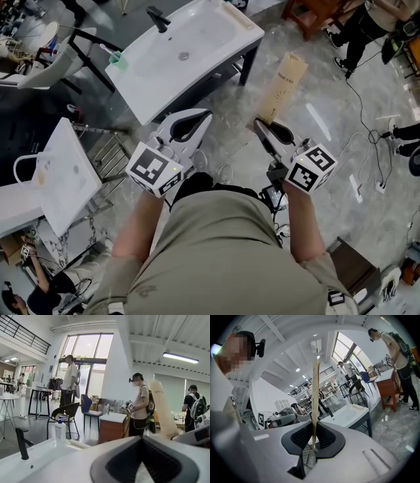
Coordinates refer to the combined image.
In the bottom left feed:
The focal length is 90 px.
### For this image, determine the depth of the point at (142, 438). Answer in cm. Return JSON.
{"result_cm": 9.6}

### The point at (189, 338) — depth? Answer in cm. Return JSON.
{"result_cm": 128.0}

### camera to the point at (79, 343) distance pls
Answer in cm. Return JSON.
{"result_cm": 528.0}

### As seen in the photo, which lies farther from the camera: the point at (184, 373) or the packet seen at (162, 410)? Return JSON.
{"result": "point at (184, 373)"}

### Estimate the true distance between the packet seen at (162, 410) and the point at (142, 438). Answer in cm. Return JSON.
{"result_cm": 13.2}

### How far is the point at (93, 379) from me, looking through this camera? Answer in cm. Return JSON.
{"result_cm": 481.3}

